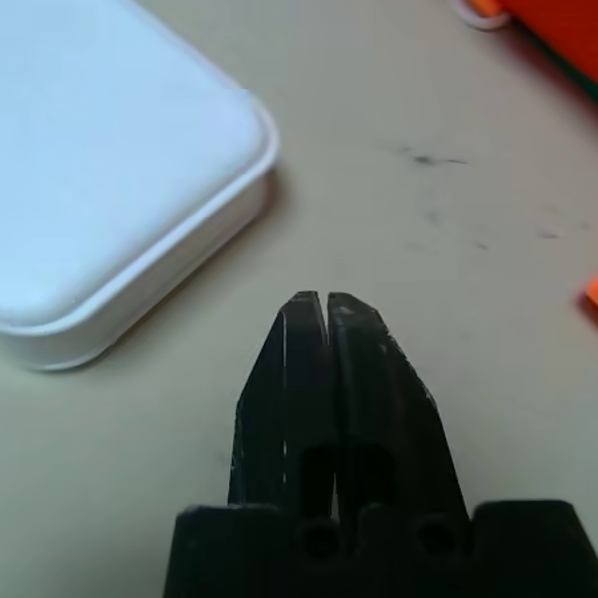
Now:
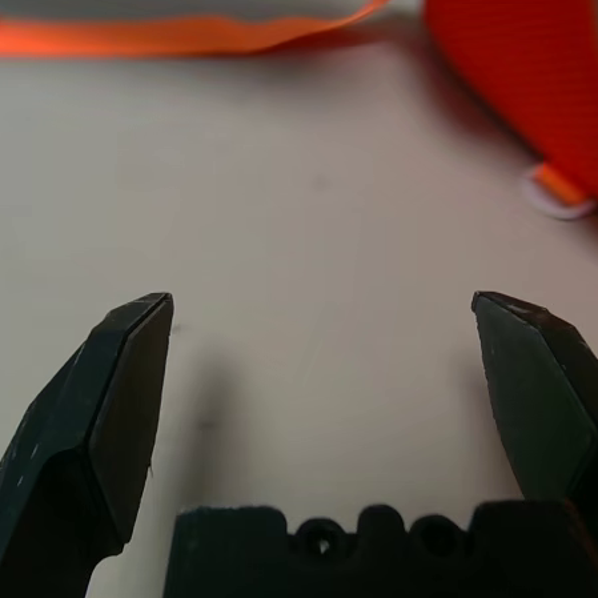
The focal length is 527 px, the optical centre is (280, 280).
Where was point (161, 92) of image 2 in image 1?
out of view
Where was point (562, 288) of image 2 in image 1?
[468, 78]
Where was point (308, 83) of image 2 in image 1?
out of view
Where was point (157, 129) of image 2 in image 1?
out of view
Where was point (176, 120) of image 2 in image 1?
out of view
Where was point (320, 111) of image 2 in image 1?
out of view
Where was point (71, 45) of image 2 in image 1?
out of view
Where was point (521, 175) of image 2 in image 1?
out of view
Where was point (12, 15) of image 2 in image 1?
out of view
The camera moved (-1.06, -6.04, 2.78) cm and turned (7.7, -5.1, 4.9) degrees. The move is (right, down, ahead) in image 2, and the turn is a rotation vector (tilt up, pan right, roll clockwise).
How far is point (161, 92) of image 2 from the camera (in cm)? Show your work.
Same point in image 1: out of view, so can't triangulate
Depth by eye: about 22.9 cm
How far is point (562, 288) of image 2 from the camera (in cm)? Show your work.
Same point in image 1: (468, 78)
Lens distortion: small
Corrected for the turn = (468, 78) rotated by (-7.7, 5.1, -4.9) degrees = (498, 133)
Shift in y = 133 - 288 = -155 px
Pixels from centre = 133 - 280 = -147 px
Depth = (focal length * move down - pixels from centre * move ahead) / shift = (527 * (-6.04) - (-147) * 2.78) / (-155) = (-3183.08 - (-408.66)) / (-155) = -2774.42 / (-155) = 17.9 cm
